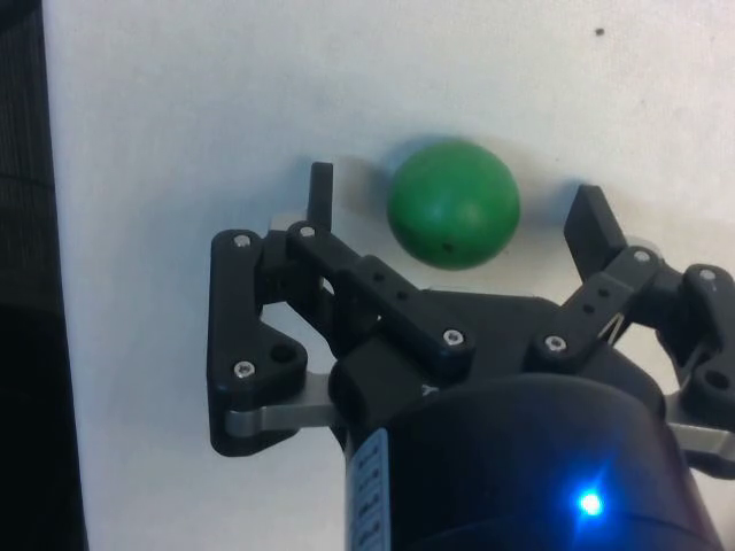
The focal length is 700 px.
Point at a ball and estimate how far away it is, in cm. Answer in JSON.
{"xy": [453, 203], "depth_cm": 21.4}
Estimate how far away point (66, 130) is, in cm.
25.1
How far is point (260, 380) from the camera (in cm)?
14.0
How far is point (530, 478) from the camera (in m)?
0.103
